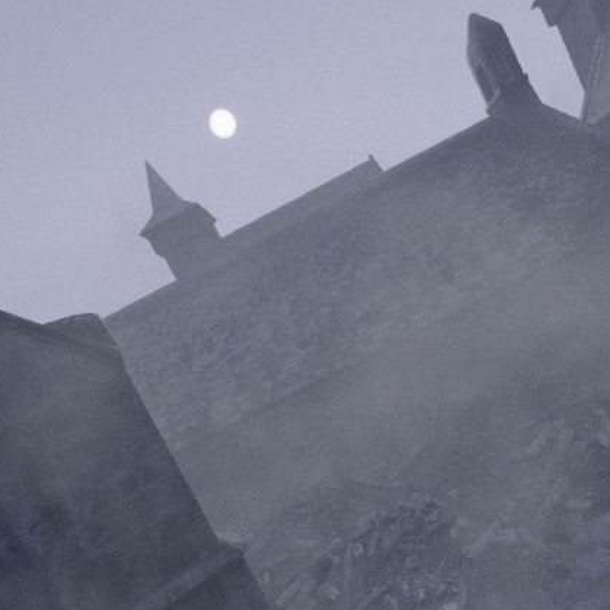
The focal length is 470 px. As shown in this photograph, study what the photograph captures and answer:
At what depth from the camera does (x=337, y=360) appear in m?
14.5

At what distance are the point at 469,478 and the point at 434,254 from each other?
9.28 m

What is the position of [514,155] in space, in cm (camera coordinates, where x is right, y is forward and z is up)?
(816, 1797, 572)

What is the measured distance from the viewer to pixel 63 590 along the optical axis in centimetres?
429

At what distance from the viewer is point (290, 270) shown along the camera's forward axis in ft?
61.8

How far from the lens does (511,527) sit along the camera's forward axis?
6.35 metres

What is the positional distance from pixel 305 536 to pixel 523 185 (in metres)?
14.0

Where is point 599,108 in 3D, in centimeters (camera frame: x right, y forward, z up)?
(1460, 2281, 964)

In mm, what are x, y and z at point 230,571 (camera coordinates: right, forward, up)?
(-805, 4927, -2932)

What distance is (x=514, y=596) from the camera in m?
4.83

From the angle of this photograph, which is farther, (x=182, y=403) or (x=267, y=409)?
(x=182, y=403)

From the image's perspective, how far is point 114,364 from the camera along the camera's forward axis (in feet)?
17.1

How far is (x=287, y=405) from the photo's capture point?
571 inches

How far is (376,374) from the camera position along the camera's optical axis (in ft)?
46.7

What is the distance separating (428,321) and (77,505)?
11.2 meters

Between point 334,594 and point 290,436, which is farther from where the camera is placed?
point 290,436

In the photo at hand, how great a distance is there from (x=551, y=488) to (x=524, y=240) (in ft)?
33.2

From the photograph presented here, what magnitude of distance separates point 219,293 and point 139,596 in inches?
617

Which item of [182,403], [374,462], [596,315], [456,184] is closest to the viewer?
[374,462]

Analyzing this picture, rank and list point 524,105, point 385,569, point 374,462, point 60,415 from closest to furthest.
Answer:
point 60,415, point 385,569, point 374,462, point 524,105

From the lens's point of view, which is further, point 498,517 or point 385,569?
point 385,569

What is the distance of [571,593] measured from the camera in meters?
4.79

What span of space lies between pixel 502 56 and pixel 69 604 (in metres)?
22.9
